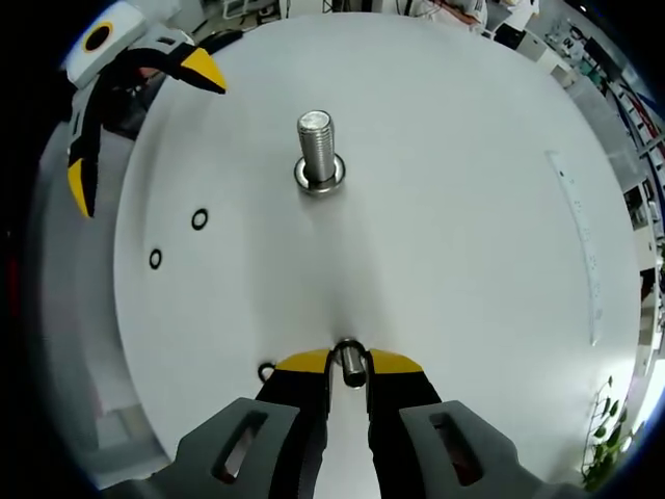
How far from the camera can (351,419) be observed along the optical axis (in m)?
0.13

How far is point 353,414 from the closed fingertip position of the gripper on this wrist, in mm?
53

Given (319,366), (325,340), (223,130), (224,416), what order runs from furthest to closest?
(223,130) → (325,340) → (319,366) → (224,416)

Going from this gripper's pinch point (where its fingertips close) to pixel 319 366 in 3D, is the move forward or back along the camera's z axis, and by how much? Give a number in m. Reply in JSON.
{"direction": "back", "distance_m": 0.042}

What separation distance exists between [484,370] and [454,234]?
11.6 centimetres

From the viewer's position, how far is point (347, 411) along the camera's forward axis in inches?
5.03

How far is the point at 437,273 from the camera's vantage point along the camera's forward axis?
0.485ft

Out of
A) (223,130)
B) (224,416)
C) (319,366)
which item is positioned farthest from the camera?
(223,130)

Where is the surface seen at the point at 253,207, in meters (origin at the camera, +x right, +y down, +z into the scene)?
(-0.066, -0.036, 0.157)

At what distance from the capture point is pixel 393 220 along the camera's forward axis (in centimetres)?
15.5

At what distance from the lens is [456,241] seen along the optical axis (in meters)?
0.15

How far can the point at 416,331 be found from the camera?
0.14m

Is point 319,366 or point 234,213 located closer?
point 319,366

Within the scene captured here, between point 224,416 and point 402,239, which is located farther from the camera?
point 402,239

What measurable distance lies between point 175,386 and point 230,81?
1.134 feet

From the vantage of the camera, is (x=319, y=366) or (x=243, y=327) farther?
(x=243, y=327)

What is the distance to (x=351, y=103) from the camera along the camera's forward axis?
17.9cm

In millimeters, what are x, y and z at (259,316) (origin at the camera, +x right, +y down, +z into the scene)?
(-56, 43, 141)

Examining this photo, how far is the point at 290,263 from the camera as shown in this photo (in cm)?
14.8

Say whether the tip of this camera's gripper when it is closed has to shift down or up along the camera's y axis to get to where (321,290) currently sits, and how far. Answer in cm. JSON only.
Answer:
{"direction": "up", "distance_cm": 3.8}

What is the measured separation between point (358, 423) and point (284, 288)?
0.11m

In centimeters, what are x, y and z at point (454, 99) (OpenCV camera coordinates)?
(13.6, -18.4, 18.8)

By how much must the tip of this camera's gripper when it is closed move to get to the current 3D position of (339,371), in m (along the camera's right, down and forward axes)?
(-0.005, 0.017, 0.008)

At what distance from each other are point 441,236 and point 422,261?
2.6 centimetres

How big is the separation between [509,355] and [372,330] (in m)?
0.13

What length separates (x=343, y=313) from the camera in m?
0.14

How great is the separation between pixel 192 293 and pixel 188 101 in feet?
0.84
